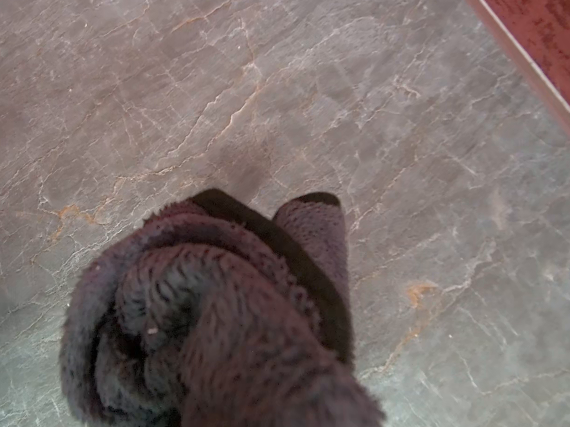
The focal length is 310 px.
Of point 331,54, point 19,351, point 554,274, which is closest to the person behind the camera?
point 19,351

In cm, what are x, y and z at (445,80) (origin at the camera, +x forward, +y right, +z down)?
(26.8, 11.8, -9.4)

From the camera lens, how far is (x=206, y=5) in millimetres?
274

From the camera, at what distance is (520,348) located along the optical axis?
223 millimetres

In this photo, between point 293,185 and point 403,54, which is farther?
point 403,54

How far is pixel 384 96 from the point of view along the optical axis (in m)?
0.262

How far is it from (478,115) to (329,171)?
11.5cm

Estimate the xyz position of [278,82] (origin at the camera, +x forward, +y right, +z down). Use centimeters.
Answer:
(25.9, -0.7, -9.9)

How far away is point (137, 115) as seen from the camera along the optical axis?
245 mm

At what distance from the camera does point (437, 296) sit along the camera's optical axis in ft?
0.746

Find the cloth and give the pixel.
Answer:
(219, 340)

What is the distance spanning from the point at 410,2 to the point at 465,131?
113mm

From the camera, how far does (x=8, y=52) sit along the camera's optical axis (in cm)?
25.1

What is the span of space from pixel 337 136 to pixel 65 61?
0.810ft

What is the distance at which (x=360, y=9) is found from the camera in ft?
0.920

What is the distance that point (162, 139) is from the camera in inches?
9.50

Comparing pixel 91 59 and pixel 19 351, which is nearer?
pixel 19 351

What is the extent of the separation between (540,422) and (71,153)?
36.3cm
